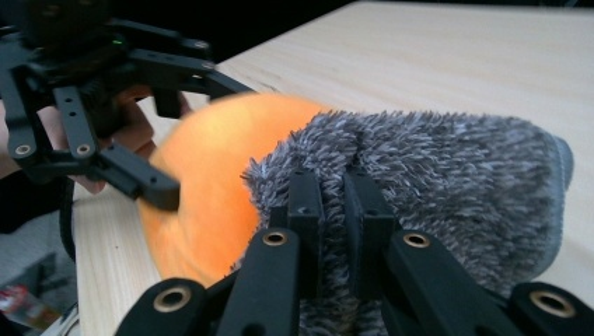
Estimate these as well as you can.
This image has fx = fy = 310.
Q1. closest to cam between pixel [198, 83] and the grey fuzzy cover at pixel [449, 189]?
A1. grey fuzzy cover at pixel [449, 189]

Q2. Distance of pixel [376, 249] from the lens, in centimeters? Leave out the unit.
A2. 7.3

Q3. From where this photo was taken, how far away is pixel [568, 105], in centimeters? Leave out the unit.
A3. 25.0

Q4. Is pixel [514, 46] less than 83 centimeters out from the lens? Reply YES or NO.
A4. YES

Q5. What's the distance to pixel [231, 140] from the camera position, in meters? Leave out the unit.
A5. 0.131

